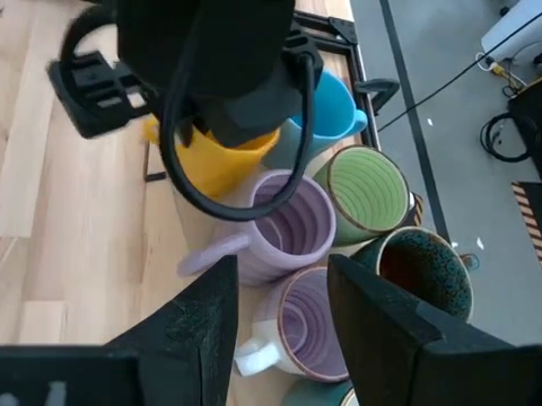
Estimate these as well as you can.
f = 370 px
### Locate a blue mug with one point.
[332, 104]

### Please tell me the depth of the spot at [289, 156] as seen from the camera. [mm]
394

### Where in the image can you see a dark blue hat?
Dark blue hat not visible.

